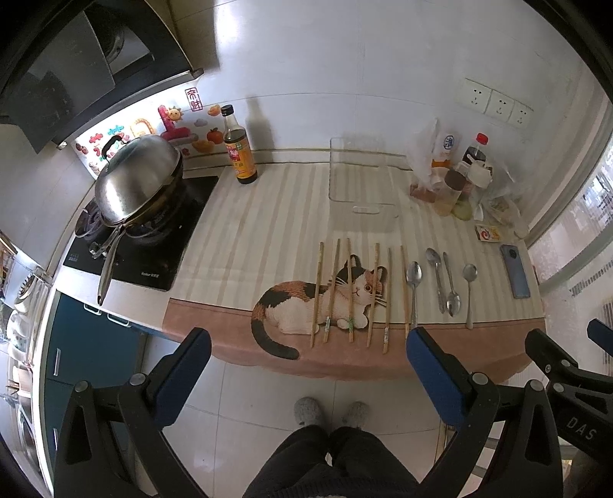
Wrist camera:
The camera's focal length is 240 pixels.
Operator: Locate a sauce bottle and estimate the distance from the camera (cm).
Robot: (240, 148), 55 centimetres
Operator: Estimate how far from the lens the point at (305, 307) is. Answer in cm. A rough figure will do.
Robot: 47 centimetres
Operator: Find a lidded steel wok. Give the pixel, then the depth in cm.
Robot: (134, 180), 42 centimetres
